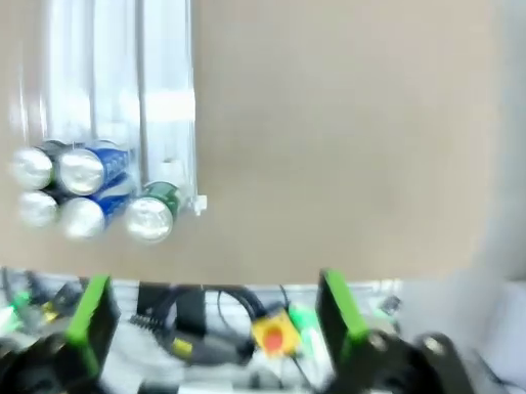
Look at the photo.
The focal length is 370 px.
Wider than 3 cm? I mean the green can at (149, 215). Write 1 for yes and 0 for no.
1
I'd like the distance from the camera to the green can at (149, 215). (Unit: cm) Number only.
38.6
